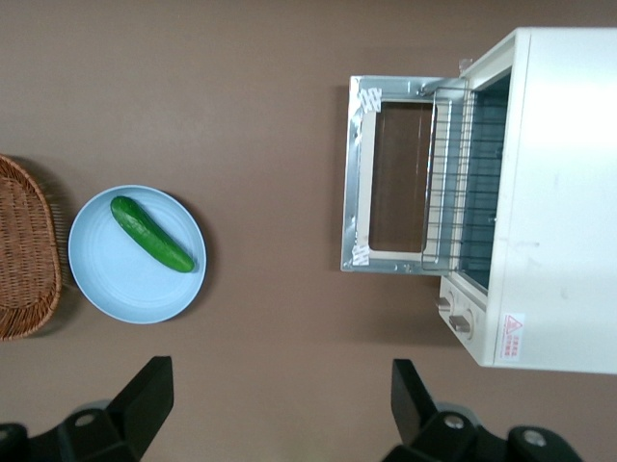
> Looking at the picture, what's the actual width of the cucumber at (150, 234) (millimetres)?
40 millimetres
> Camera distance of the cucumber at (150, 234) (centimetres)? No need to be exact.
57 centimetres
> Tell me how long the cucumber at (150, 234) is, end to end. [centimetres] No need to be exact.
16 centimetres
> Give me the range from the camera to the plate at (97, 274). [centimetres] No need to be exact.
61 centimetres
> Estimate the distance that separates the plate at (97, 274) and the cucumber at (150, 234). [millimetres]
132 millimetres
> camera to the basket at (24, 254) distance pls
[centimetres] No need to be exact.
61 centimetres
